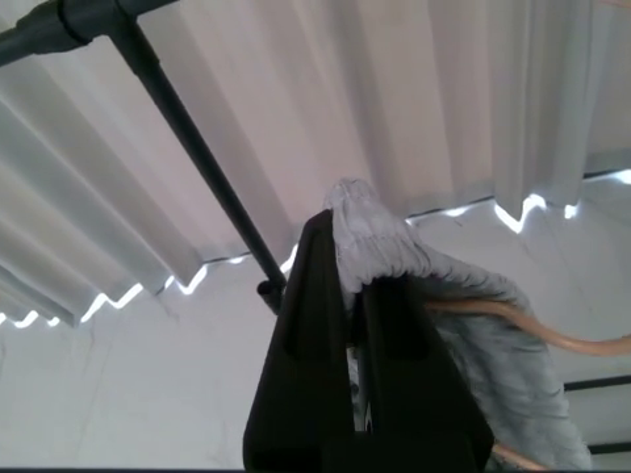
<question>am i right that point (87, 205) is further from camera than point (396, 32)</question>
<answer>yes</answer>
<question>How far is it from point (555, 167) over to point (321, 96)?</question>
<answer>That's roughly 74cm.</answer>
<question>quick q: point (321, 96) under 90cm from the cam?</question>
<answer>no</answer>
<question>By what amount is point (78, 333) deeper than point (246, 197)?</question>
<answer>Looks like 35cm.</answer>
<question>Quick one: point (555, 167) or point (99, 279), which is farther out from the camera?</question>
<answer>Point (99, 279), by depth.</answer>
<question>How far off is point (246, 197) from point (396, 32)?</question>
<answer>The distance is about 65cm.</answer>
